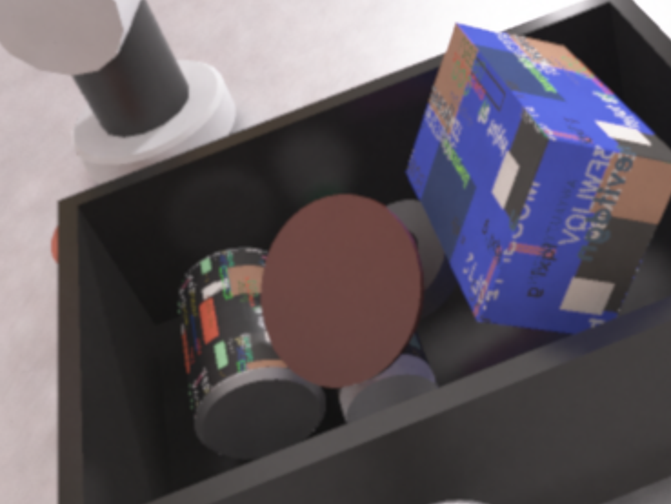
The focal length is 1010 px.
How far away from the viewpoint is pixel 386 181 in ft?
2.204

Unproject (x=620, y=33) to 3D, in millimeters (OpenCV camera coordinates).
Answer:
(180, -137, 620)

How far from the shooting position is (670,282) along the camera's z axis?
598 mm

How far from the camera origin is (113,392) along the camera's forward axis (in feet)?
1.867

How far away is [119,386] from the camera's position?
582 millimetres

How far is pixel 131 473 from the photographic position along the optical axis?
0.548 metres

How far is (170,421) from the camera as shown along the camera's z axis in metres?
0.647

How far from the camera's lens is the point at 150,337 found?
0.686 metres

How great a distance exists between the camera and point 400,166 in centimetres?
66.6

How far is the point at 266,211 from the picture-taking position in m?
0.667
